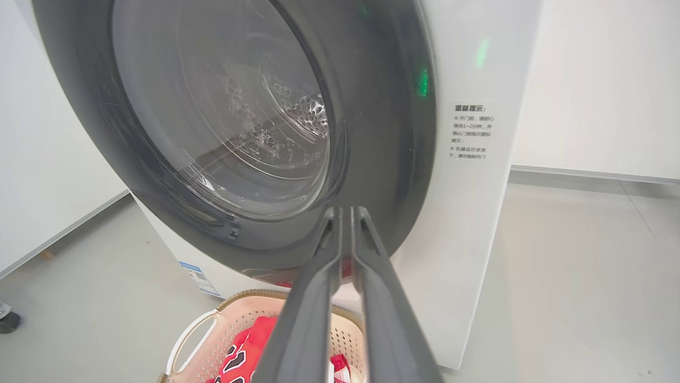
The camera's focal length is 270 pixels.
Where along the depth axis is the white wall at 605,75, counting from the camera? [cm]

56.3 cm.

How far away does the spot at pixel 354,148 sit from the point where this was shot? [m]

0.191 m.

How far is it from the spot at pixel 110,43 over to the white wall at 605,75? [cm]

87.6 cm.

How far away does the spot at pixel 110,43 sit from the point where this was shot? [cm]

27.5 cm.

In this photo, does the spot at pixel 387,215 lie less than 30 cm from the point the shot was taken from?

Yes.

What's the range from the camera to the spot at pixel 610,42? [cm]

52.4 cm.

